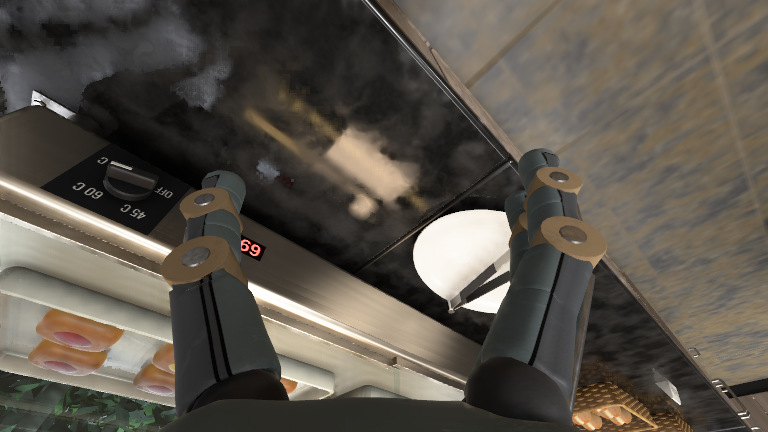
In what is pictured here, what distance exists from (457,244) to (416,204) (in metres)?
0.10

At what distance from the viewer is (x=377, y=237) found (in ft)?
1.45

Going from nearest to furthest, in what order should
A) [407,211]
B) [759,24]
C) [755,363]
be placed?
[407,211]
[759,24]
[755,363]

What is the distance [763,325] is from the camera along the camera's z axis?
91.42 inches

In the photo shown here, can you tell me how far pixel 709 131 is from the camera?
1.25 meters

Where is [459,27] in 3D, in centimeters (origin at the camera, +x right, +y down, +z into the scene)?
(26.6, -66.4, 100.2)

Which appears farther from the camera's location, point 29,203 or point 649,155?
point 649,155

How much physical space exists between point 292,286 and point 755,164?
2.15 meters

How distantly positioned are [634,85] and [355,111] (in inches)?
53.66

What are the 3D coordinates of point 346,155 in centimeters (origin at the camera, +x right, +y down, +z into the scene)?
(-4.6, -7.5, 35.0)

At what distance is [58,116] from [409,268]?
1.525 feet

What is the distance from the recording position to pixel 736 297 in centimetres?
206.6

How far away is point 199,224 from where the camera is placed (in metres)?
0.09

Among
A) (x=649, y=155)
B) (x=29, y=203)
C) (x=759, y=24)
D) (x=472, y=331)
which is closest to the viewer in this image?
(x=29, y=203)

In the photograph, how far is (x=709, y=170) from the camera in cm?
137.5

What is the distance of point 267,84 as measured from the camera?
297 millimetres

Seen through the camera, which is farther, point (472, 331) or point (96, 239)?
point (472, 331)

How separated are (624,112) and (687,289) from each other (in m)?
1.69

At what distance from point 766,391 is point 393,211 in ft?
16.79

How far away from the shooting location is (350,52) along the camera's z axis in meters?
0.28

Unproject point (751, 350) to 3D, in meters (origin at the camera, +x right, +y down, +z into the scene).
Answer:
(3.376, 1.236, 2.615)

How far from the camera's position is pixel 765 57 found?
3.470ft
